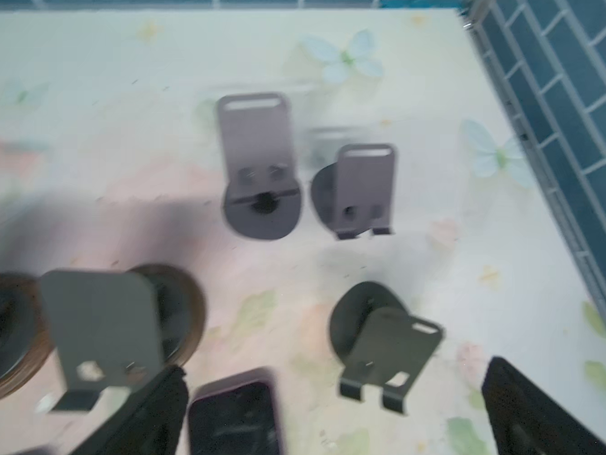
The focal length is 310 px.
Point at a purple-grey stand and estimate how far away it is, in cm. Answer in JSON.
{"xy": [258, 166], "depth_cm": 26.5}
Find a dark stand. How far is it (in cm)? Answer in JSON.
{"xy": [387, 341], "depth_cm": 23.4}
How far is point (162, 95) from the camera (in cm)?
35.7
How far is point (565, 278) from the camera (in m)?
0.363
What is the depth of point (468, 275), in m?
0.343
